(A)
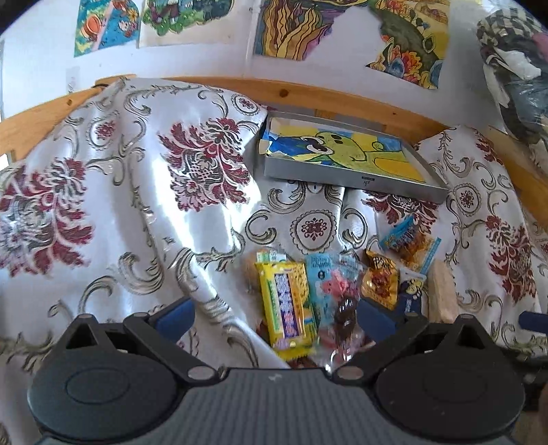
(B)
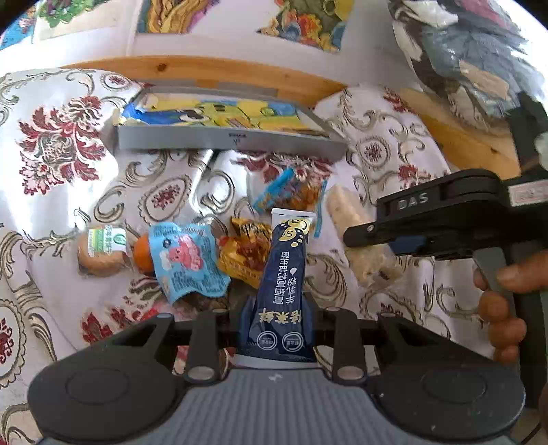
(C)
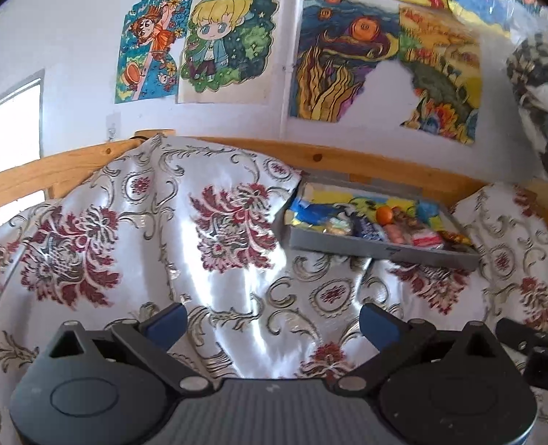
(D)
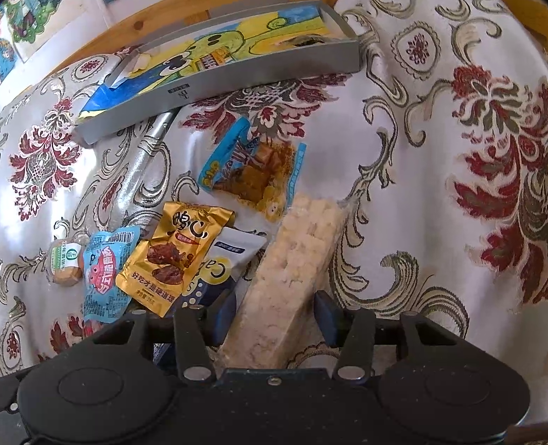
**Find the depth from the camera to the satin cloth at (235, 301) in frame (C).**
Somewhere near 13 inches.

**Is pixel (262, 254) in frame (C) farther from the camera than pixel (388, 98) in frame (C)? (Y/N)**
N

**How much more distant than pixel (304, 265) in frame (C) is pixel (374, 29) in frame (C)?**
4 inches more distance.

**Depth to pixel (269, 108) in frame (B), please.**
Depth: 21 inches.

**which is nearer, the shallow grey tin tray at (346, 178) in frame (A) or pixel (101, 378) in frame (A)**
Pixel (101, 378) in frame (A).

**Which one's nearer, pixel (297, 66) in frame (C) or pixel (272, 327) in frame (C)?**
Closer: pixel (272, 327) in frame (C)

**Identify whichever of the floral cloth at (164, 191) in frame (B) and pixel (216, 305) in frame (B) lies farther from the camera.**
The floral cloth at (164, 191) in frame (B) is the more distant one.

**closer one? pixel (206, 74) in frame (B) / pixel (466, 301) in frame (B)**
Pixel (466, 301) in frame (B), by the look of it.

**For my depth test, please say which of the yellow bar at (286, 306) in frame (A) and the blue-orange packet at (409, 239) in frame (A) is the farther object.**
The blue-orange packet is the more distant one.

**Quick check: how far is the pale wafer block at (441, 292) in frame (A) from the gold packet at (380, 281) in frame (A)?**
Close to 3 inches.

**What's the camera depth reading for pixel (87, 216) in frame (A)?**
It's about 10 inches away.

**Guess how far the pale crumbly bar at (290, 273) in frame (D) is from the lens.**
5 inches.

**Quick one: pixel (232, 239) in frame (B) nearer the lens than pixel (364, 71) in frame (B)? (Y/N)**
Y

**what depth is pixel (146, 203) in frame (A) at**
It's 10 inches away.

